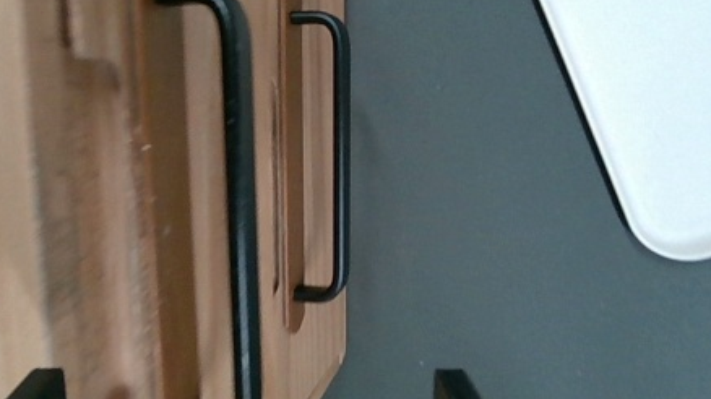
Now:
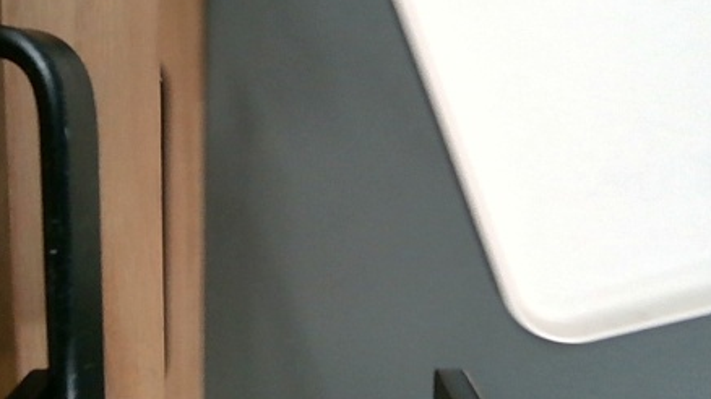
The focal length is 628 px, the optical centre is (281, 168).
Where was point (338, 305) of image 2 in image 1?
[471, 236]
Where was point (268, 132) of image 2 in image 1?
[405, 85]
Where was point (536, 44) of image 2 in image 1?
out of view
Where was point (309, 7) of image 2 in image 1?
out of view
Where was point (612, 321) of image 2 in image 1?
out of view
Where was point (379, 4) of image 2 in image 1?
out of view
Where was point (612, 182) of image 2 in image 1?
out of view
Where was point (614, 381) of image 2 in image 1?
out of view
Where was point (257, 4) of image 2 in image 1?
out of view
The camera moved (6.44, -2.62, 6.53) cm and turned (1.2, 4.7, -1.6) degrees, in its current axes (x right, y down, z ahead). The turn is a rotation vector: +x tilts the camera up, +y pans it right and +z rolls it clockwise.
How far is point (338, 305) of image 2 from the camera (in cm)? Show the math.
Match in image 1: (471, 236)
Lens distortion: small
With the camera's turn undone = (471, 236) rotated by (-1.2, -4.7, 1.6) degrees = (414, 252)
Shift in x = 414 - 338 = 76 px
Pixels from centre = 414 - 281 = 133 px
Depth = (focal length * move right - pixels from centre * move ahead) / shift = (628 * 6.44 - 133 * 6.53) / 76 = (4044.32 - 868.49) / 76 = 3175.83 / 76 = 41.8 cm
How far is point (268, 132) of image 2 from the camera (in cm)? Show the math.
Match in image 1: (405, 85)
Lens distortion: small
With the camera's turn undone = (405, 85) rotated by (-1.2, -4.7, 1.6) degrees = (354, 102)
Shift in x = 354 - 268 = 86 px
Pixels from centre = 354 - 281 = 73 px
Depth = (focal length * move right - pixels from centre * move ahead) / shift = (628 * 6.44 - 73 * 6.53) / 86 = (4044.32 - 476.69) / 86 = 3567.63 / 86 = 41.5 cm
